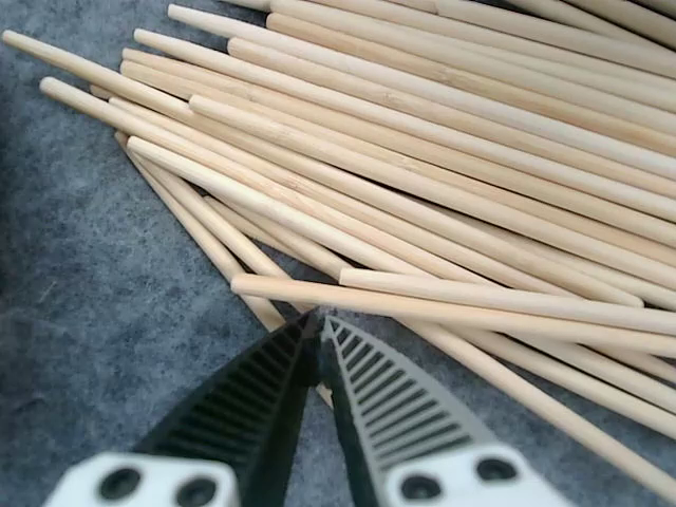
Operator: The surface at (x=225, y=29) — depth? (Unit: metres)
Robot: Somewhere near 0.137 m.
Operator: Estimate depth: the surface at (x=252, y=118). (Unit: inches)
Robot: Somewhere near 5.1 in.
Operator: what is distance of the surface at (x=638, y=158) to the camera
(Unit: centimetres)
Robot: It's roughly 12.6 cm from the lens.
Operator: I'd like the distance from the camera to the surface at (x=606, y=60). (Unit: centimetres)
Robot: 13.3 cm or so.
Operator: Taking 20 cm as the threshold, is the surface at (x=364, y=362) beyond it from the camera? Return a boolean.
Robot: false
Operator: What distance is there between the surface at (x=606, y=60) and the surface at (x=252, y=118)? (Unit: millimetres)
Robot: Straight line: 99 mm.
